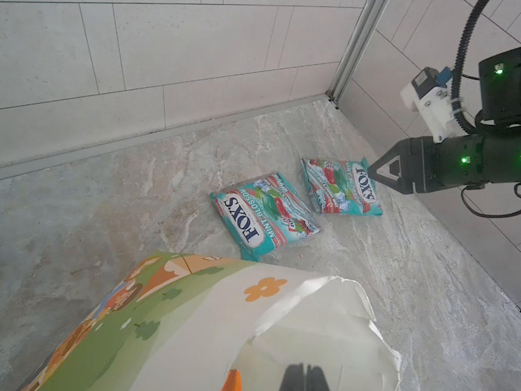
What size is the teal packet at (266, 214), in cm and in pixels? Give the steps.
Physical span ≈ 11.7 cm
Endpoints: (250, 182), (282, 245)
Span in pixels = √((282 − 250)² + (245 − 182)²) = 71 px
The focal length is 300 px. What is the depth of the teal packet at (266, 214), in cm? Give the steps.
Distance from the camera = focal length × physical span / span in pixels = 300 × 11.7 / 71 = 49.4 cm
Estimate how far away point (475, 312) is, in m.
0.554
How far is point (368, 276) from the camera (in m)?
0.519
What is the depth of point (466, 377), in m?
0.476
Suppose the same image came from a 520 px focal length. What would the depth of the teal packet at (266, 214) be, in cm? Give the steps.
Distance from the camera = focal length × physical span / span in pixels = 520 × 11.7 / 71 = 85.7 cm
